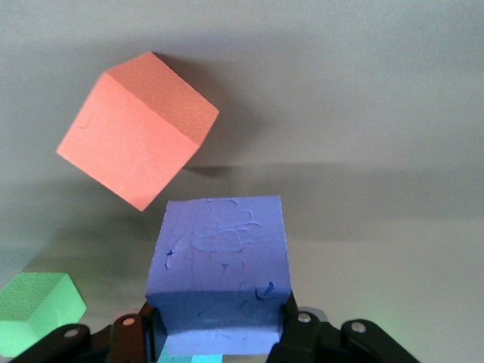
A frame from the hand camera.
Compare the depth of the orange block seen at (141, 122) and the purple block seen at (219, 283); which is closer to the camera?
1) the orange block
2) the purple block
2
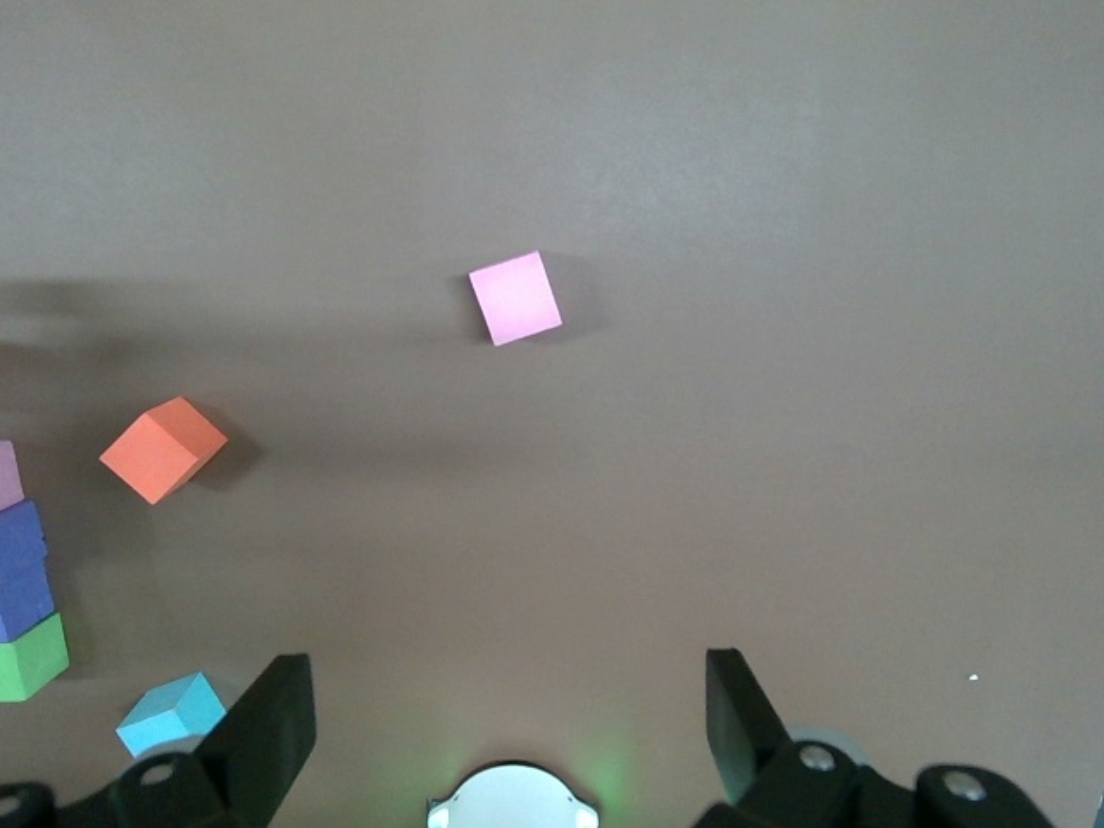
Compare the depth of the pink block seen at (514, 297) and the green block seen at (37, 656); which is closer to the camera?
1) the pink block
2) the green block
1
